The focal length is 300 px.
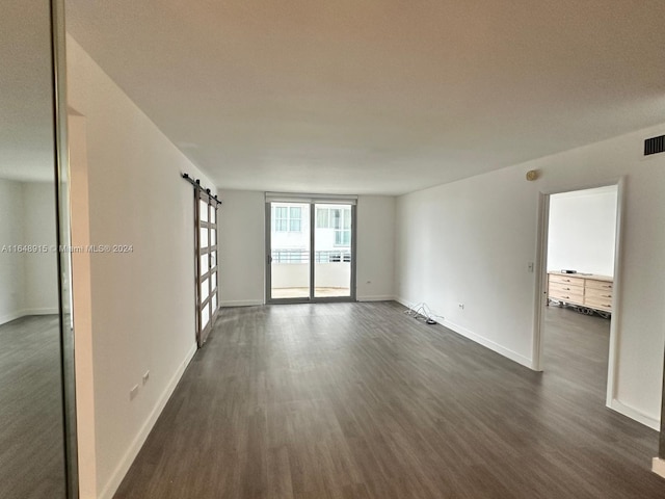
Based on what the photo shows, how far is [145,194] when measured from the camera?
90.9 inches

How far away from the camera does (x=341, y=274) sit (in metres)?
7.30

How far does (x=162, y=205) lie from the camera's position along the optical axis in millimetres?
2689

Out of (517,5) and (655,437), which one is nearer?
(517,5)

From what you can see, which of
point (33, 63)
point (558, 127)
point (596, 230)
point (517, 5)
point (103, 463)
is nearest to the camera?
point (33, 63)

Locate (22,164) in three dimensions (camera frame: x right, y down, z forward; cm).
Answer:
(-92, -25, 91)

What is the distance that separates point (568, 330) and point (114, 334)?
6331 millimetres

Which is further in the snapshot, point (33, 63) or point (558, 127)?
point (558, 127)

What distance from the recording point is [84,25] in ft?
4.24

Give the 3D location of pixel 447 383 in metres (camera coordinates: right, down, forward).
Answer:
(1.21, 1.41, 3.22)

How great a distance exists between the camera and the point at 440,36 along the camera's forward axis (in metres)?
1.36

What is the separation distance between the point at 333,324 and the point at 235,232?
2.88 metres

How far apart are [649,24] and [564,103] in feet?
2.60

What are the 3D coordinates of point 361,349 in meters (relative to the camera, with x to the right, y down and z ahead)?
(0.39, 1.36, 4.13)

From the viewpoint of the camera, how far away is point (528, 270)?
12.0ft

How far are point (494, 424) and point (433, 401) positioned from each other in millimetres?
515

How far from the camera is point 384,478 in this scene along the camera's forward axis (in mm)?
1933

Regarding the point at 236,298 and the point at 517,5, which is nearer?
the point at 517,5

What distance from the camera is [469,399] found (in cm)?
289

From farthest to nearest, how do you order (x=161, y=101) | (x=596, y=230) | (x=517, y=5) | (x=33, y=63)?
(x=596, y=230)
(x=161, y=101)
(x=517, y=5)
(x=33, y=63)

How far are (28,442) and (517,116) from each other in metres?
3.12

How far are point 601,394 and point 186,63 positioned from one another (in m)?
4.42

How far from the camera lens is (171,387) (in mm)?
2941
